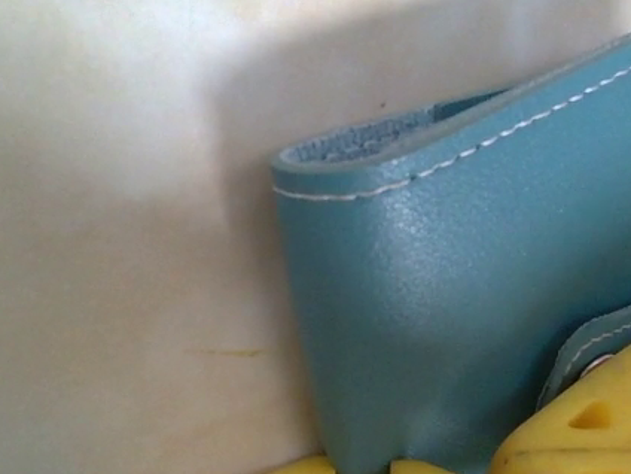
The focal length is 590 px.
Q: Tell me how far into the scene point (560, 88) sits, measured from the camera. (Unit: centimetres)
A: 7.2 centimeters
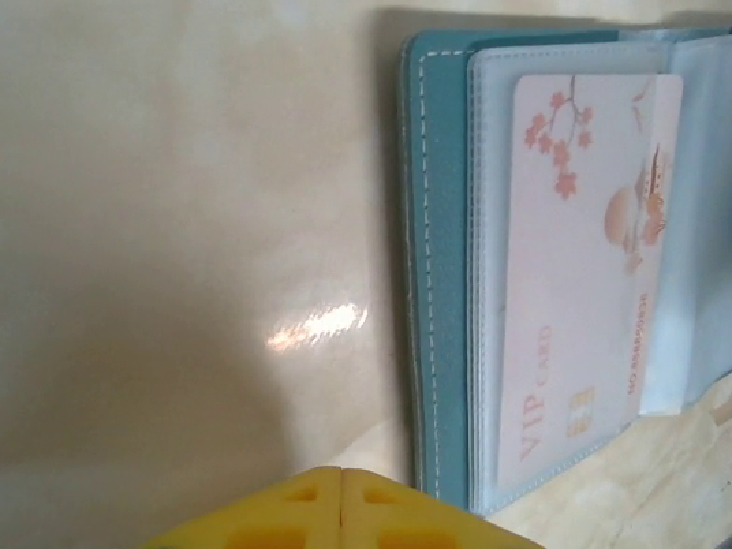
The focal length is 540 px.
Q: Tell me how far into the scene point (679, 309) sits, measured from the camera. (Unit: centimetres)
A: 14.5 centimeters
